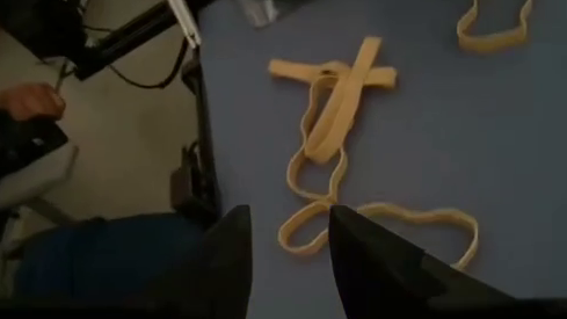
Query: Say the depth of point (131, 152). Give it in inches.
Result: 71.6 inches or so.
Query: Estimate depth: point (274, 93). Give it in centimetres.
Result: About 45.5 centimetres.
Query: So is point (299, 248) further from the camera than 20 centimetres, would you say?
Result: yes
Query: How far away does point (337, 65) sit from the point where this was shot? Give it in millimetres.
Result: The camera is 422 millimetres from point (337, 65).
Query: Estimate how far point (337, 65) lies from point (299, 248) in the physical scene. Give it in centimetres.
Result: 21.3 centimetres or so.
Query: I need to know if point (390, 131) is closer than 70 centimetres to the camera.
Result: yes
